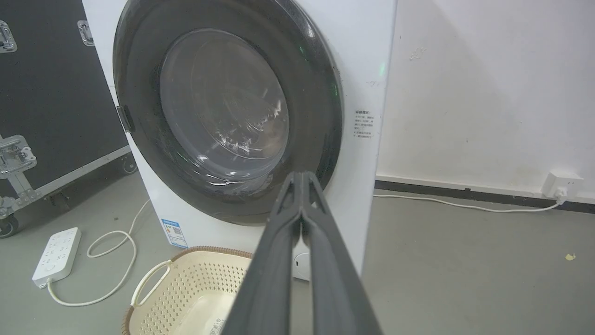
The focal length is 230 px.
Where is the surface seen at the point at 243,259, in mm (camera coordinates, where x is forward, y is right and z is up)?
(559, -131, -229)

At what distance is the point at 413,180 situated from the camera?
0.954m

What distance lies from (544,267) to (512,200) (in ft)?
1.016

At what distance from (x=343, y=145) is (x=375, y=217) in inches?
22.21

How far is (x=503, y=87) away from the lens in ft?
2.355

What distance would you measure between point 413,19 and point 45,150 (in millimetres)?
1438

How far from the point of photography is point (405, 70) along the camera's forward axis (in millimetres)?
785

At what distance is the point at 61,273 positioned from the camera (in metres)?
0.678

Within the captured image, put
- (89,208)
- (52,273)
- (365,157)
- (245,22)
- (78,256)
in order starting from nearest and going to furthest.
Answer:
(245,22)
(365,157)
(52,273)
(78,256)
(89,208)

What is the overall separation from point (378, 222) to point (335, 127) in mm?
624

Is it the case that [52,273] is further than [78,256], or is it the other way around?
[78,256]

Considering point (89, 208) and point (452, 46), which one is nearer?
point (452, 46)

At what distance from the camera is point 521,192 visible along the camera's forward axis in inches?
33.40

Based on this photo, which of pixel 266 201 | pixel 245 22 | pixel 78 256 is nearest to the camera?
pixel 245 22

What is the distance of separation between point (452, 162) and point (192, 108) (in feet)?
3.036

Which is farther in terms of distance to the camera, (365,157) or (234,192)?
(234,192)

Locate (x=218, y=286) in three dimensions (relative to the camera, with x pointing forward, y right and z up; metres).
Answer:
(0.613, -0.211, -0.326)

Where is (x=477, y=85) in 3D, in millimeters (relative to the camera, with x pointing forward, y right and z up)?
(737, 605, 270)

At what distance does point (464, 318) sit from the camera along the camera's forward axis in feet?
1.751

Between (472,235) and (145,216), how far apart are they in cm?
125.6

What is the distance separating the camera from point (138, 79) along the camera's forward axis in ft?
1.512

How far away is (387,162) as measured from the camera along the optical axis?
956 mm

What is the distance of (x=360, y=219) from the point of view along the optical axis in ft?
1.530
